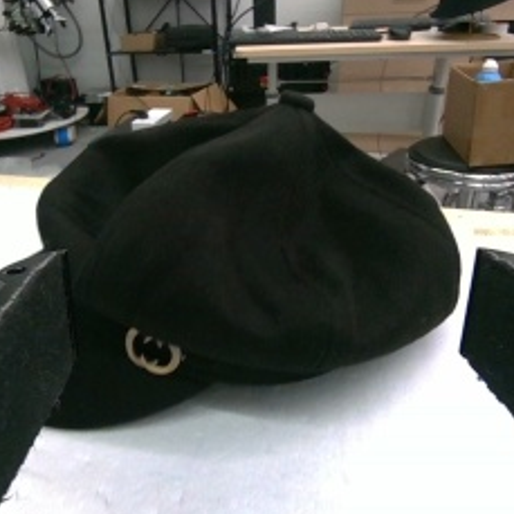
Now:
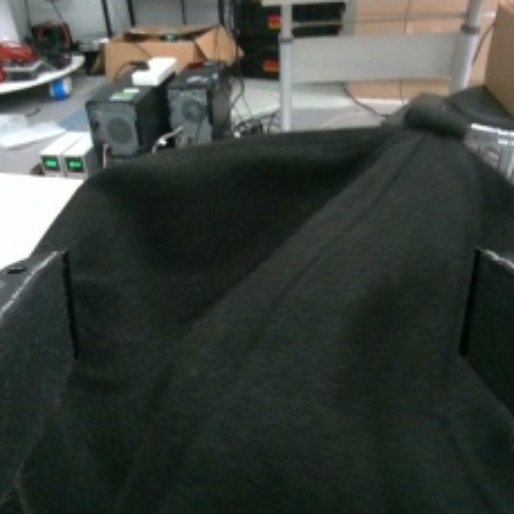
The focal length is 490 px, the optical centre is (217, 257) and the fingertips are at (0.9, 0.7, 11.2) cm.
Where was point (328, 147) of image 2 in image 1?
[234, 119]
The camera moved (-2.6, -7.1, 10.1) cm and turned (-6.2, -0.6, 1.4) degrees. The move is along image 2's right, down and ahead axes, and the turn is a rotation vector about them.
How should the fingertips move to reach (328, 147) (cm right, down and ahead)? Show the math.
In image 1: (234, 119)
Lens distortion: small
With the camera's turn undone = (234, 119) rotated by (6.2, 0.6, -1.4) degrees = (236, 59)
Shift in x = 236 − 328 = -92 px
Pixels from centre = 236 − 217 = 19 px
Depth = (focal length × move right − pixels from centre × move ahead) / shift = (490 × (-2.6) − 19 × 10.1) / (-92) = (-1274 − 191.9) / (-92) = -1465.9 / (-92) = 15.9 cm
Right of the camera = (x − centre x) × depth / focal length = (328 − 217) × 15.9 / 490 = 3.6 cm
Down from the camera = (y − centre y) × depth / focal length = (147 − 257) × 15.9 / 490 = -3.6 cm
From the fingertips = (right, down, depth) − fingertips = (3.6, -3.6, 15.9) − (0.9, 0.7, 11.2) = (2.7, -4.3, 4.7) cm
Between the fingers? no
